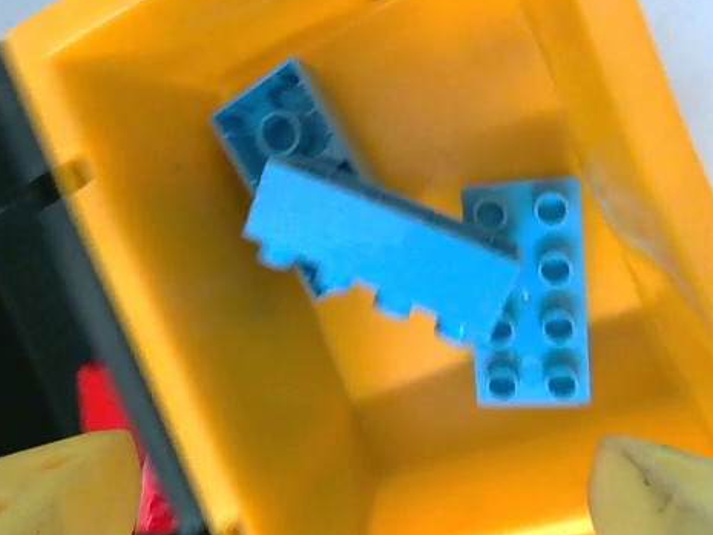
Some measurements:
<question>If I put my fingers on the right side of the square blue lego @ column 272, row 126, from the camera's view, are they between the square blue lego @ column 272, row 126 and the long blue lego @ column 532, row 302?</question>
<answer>yes</answer>
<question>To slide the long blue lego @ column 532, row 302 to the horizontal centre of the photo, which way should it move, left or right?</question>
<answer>left</answer>
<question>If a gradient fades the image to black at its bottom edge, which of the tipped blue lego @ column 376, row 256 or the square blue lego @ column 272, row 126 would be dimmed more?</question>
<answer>the tipped blue lego</answer>
